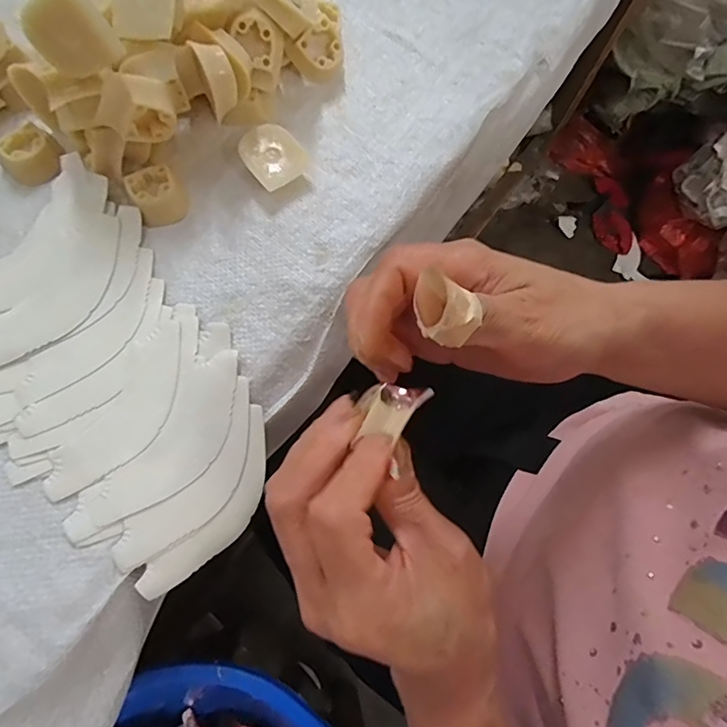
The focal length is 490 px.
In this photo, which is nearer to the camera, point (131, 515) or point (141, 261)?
point (131, 515)

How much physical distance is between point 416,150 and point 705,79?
948 mm

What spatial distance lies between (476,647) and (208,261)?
10.66 inches

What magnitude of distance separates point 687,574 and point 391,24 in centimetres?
42.6

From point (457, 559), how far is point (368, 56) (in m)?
0.378

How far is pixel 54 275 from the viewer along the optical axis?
0.314m

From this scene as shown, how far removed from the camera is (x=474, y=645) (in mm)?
190

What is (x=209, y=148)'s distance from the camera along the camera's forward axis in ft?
1.180

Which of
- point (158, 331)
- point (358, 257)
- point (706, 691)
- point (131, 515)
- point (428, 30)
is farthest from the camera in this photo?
point (428, 30)

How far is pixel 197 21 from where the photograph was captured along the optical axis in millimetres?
303

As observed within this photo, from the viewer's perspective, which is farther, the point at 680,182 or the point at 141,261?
the point at 680,182

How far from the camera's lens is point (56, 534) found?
270 millimetres

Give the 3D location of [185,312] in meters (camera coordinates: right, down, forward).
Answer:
(-0.113, -0.032, 0.313)

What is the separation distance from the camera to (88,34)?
0.877 ft

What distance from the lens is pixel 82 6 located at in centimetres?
25.8

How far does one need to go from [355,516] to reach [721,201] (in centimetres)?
120.1

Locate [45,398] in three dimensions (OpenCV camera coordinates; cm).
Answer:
(-18.8, 2.1, 29.1)

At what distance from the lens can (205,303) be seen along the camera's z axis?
318 millimetres

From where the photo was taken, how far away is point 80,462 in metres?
0.282

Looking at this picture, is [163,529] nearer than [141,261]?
Yes

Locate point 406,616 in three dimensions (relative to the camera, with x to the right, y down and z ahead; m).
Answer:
(0.015, 0.088, 0.171)

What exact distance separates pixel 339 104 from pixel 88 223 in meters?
0.201

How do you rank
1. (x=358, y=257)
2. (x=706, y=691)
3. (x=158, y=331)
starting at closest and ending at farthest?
(x=706, y=691), (x=158, y=331), (x=358, y=257)
